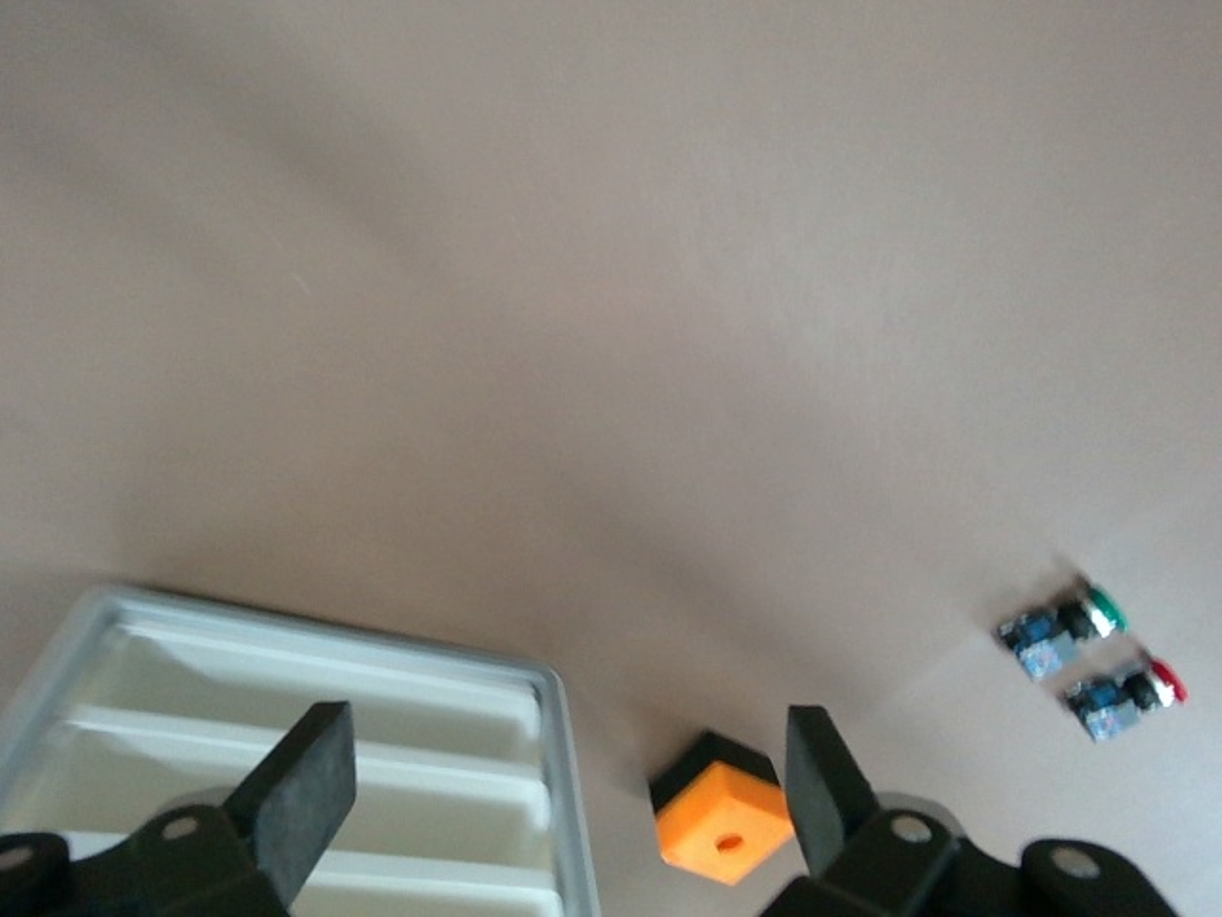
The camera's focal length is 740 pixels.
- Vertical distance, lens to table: 38.0cm
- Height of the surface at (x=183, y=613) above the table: 1.6cm
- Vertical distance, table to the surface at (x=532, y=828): 10.9cm
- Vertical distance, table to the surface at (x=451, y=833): 11.7cm
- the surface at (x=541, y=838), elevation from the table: 11.7cm
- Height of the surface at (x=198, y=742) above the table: 9.4cm
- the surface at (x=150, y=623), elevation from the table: 2.3cm
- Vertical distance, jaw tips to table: 26.7cm
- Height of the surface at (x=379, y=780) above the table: 9.2cm
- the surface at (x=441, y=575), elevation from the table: 0.0cm
